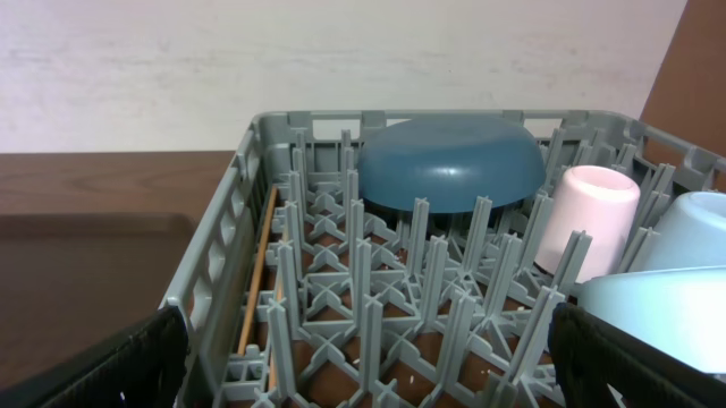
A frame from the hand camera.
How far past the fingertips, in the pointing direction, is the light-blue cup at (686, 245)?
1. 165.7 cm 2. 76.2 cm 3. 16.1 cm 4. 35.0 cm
3. 16.1 cm
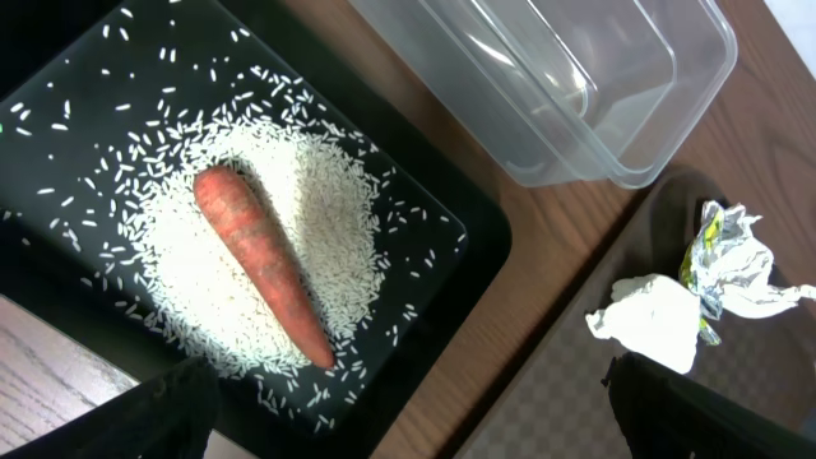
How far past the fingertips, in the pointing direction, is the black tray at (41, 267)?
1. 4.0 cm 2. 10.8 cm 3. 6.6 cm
2. 10.8 cm
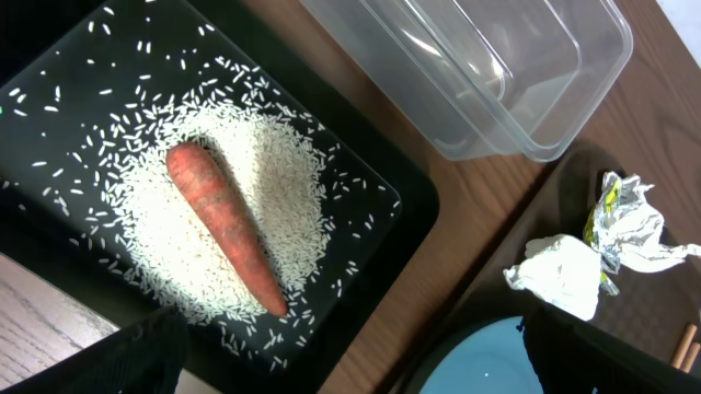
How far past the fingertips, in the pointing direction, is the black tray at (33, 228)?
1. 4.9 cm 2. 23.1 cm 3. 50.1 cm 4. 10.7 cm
4. 10.7 cm
